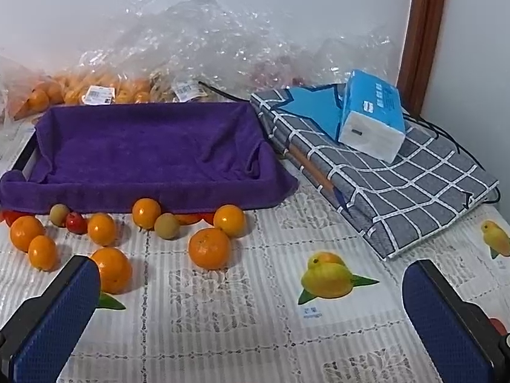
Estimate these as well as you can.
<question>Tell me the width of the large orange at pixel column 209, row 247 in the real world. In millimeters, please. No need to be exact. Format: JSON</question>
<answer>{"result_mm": 41}</answer>
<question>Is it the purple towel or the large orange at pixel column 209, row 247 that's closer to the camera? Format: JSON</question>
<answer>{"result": "large orange"}</answer>
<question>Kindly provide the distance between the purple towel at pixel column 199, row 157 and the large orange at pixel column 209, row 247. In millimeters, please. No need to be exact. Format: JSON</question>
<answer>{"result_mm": 181}</answer>
